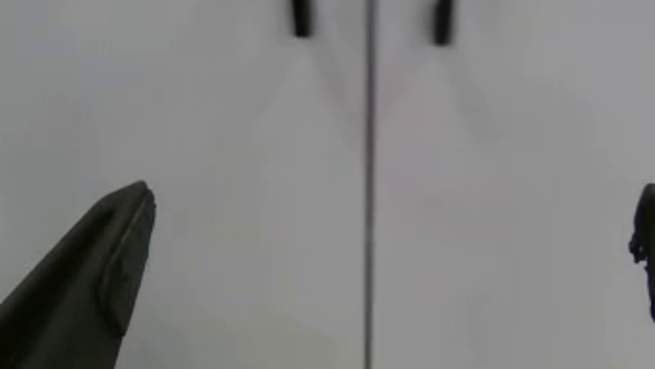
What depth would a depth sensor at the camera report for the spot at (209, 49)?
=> 39.0 cm.
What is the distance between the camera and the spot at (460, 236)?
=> 46.7 cm.
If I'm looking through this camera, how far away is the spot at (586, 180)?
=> 42.7 cm.
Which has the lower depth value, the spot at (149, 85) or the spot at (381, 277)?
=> The spot at (149, 85).
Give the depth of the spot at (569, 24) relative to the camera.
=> 36.2 cm.
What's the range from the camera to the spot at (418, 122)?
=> 41.0 cm.
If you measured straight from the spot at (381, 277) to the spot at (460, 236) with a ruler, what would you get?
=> 7.4 cm.
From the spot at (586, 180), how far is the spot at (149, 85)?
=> 29.9 cm.
